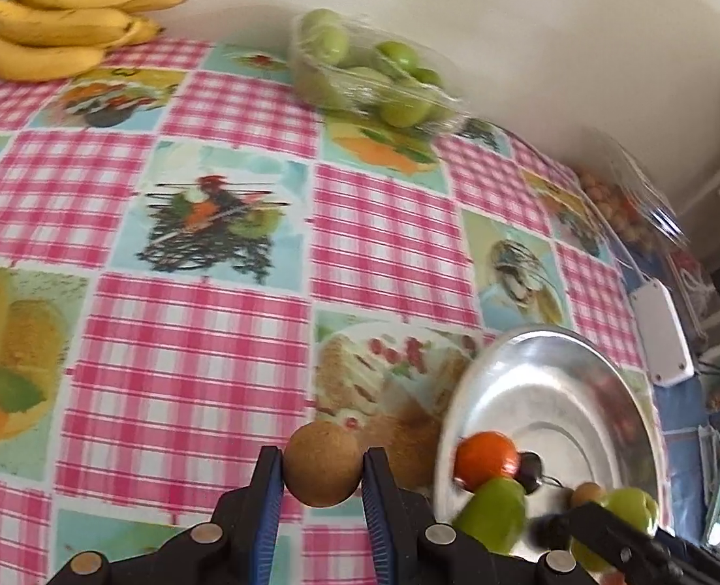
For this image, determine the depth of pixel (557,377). ~279 millimeters
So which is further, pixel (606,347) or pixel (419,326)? pixel (606,347)
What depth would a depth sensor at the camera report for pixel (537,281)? ~341 millimeters
